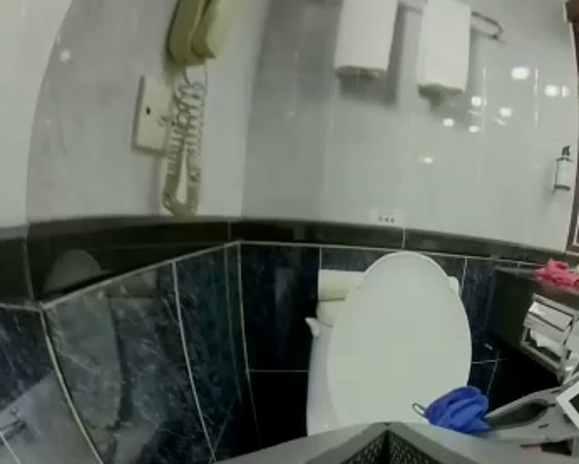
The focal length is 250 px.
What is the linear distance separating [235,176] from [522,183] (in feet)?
2.898

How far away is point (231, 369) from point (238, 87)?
686mm

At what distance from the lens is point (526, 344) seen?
44.1 cm

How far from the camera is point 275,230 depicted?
2.388 ft

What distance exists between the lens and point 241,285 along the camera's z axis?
2.452 feet

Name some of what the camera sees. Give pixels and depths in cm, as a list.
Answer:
- lid [394,340]: 47.5 cm

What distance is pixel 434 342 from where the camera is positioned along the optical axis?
458 millimetres

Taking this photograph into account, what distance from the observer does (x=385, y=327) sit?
48.2cm

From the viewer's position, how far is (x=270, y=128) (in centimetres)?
72.1

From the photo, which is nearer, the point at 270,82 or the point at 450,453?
the point at 450,453

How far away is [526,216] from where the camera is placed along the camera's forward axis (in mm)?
622

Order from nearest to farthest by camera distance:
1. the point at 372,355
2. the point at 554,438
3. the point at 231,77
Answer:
the point at 554,438 < the point at 372,355 < the point at 231,77

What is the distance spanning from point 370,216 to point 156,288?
0.543 metres

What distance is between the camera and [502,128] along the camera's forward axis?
0.627m

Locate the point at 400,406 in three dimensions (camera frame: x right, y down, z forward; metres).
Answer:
(0.227, 0.388, 0.438)

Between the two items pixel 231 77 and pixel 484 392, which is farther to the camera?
pixel 484 392

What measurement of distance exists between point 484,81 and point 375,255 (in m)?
0.682

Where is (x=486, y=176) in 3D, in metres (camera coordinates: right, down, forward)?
(0.584, -0.209, 0.641)
